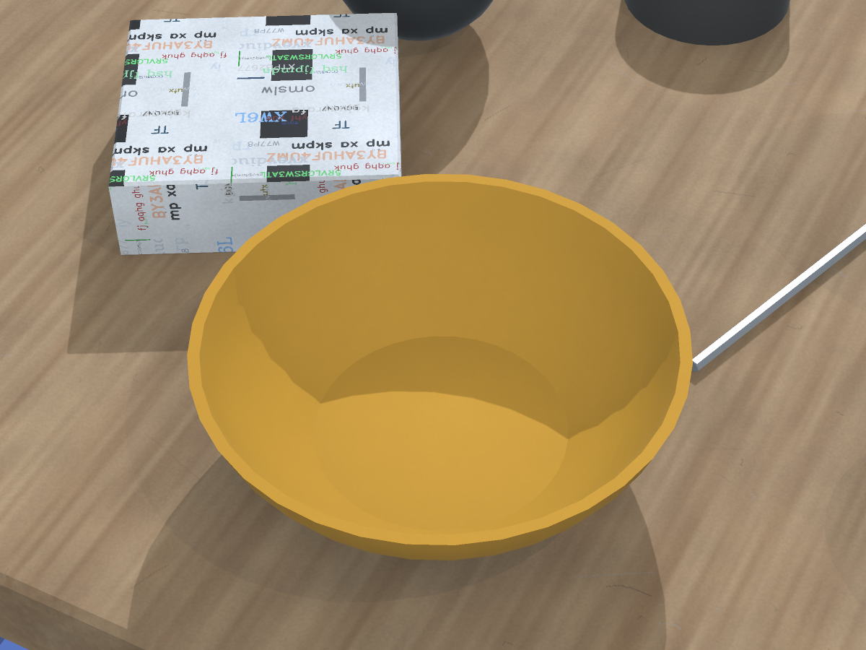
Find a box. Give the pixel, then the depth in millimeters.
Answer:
(248, 123), 545 millimeters

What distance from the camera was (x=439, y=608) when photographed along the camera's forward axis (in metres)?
0.464

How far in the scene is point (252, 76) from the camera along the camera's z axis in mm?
559

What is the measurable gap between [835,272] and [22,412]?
0.740 ft

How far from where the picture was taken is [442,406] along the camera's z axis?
503mm

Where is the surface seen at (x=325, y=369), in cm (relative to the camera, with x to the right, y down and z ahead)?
(-2.8, 1.2, 50.9)

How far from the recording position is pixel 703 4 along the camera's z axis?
59.9 cm

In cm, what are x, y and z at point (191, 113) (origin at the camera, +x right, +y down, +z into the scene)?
(-6.8, -6.0, 54.8)

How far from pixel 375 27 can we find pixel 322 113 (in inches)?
1.65

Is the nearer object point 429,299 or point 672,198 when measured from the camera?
point 429,299

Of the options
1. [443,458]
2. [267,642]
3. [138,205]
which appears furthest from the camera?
[138,205]

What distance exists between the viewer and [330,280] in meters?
0.515

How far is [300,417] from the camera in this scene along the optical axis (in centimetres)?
49.8

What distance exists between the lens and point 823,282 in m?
0.538

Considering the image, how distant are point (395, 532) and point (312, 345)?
0.089 m

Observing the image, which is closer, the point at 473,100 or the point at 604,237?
the point at 604,237

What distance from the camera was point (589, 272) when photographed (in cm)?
50.7
